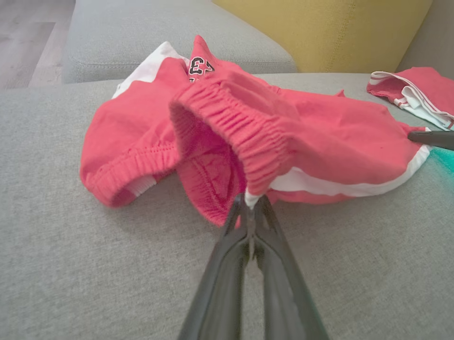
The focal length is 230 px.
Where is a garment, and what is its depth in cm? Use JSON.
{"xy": [253, 137], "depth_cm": 8.6}
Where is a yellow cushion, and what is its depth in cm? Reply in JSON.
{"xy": [343, 36], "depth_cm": 56.8}
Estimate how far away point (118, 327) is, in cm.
11.3
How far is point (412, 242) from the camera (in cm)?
17.7
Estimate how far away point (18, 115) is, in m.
0.22
